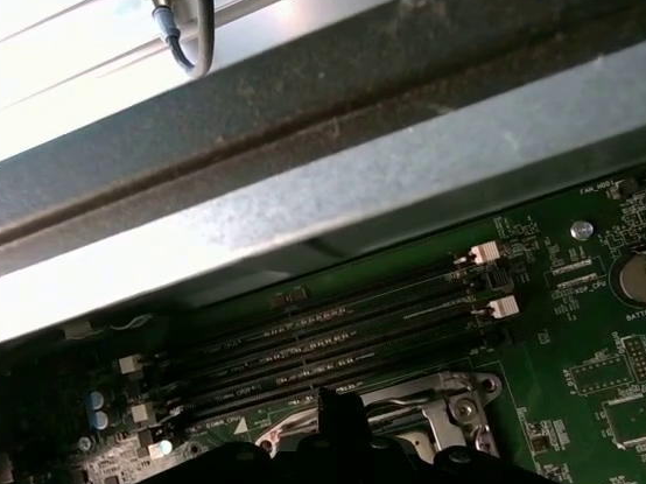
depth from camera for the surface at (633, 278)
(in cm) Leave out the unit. 17.1
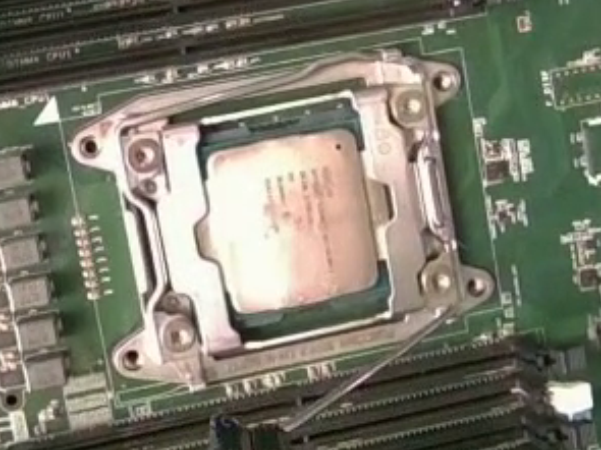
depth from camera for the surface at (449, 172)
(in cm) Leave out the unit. 22.4
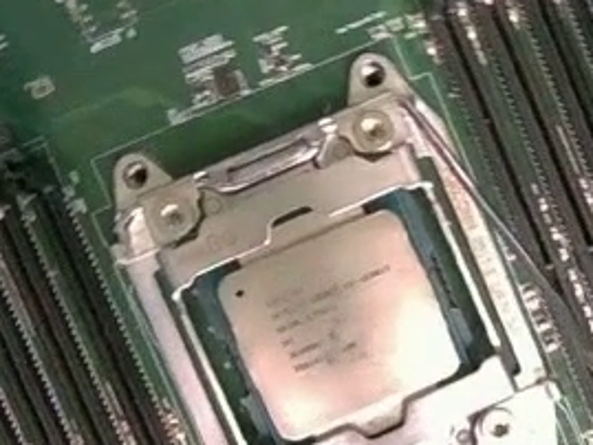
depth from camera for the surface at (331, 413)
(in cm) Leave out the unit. 18.6
